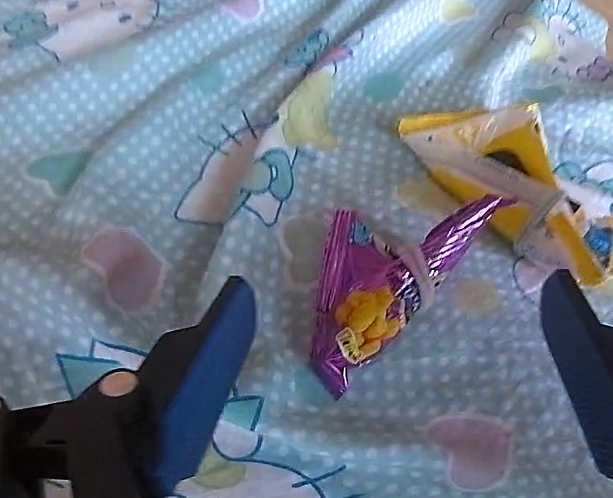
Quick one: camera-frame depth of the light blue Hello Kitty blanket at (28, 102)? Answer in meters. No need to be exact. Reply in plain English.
The light blue Hello Kitty blanket at (28, 102) sits 0.19 m from the camera.
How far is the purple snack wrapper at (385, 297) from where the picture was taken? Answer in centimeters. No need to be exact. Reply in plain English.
The purple snack wrapper at (385, 297) sits 15 cm from the camera.
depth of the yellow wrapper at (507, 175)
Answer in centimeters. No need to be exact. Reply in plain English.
The yellow wrapper at (507, 175) lies at roughly 20 cm from the camera.
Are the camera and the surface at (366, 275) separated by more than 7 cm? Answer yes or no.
yes
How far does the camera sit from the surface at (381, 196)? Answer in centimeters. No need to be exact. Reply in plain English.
The camera sees the surface at (381, 196) at a depth of 21 cm.
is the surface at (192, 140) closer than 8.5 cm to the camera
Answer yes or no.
no
